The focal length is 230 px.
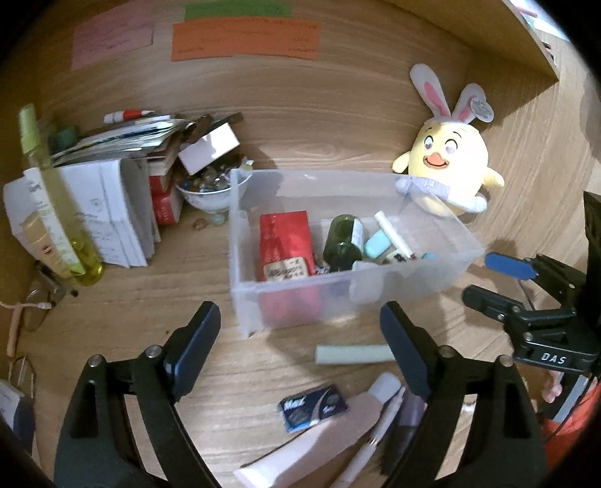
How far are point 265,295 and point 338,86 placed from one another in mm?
328

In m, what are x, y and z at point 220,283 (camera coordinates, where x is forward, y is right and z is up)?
(0.228, -0.083, -0.043)

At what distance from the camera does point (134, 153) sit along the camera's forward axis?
0.534 ft

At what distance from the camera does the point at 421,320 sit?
8.52 inches

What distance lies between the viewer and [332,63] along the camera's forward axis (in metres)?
0.27

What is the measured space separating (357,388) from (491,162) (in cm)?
44.0

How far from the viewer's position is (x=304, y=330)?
7.91 inches

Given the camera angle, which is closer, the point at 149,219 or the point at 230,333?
the point at 230,333

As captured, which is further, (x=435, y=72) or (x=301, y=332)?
(x=435, y=72)

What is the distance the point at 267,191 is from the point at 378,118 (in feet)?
0.82

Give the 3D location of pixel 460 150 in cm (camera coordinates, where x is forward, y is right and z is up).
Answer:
(27.8, 25.2, 14.5)

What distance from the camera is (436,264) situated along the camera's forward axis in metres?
0.18

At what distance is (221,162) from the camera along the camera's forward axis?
0.29 metres

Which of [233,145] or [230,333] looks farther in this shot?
[233,145]

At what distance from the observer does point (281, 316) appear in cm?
17.9

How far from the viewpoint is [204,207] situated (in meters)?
0.28

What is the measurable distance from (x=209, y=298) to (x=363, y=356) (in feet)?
0.51
